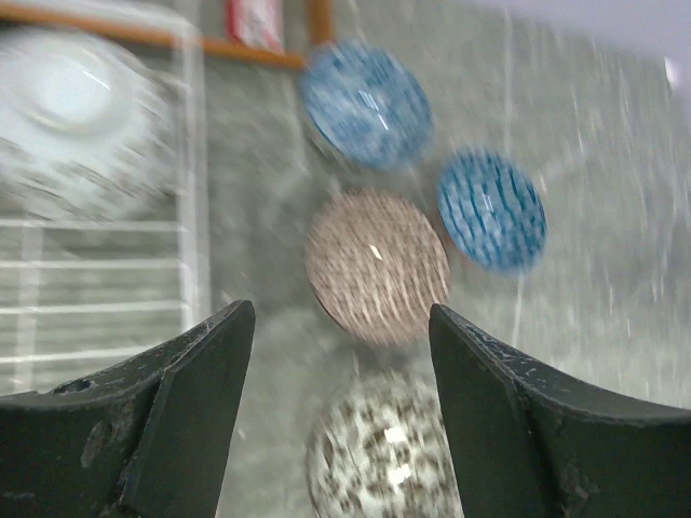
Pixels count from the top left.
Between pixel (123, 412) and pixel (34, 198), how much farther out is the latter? approx. 174 millimeters
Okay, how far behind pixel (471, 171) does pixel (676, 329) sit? approx. 122 millimeters
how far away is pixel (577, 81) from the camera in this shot approx. 577 millimeters
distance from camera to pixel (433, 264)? approx. 333 millimeters
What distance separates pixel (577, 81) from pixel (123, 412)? approx. 681 millimeters
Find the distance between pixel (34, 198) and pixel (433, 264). approx. 267 millimeters
